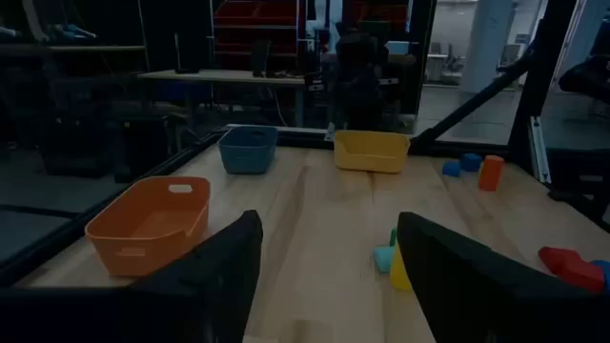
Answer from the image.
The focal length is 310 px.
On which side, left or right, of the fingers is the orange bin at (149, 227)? left
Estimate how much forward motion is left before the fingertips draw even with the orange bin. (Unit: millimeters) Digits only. 270
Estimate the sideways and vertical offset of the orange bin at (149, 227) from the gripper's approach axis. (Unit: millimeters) left by 225, down by 153
